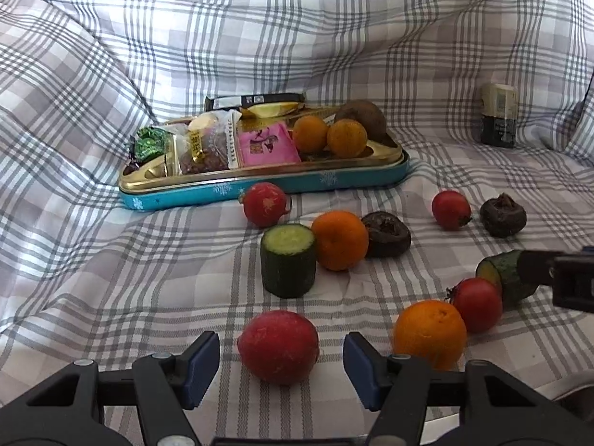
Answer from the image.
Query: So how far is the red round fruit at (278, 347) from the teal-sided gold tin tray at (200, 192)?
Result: Roughly 199 millimetres
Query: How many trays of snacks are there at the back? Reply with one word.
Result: One
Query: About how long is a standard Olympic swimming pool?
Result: 50 metres
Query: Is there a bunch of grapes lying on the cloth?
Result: No, there are no grapes on the cloth.
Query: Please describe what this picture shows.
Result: A robot gripper faces red and orange fruits, cucumber pieces and dark mushroom-like items on a plaid cloth, with a tray of snacks and fruit behind them.
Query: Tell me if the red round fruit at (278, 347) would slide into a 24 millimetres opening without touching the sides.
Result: Nope
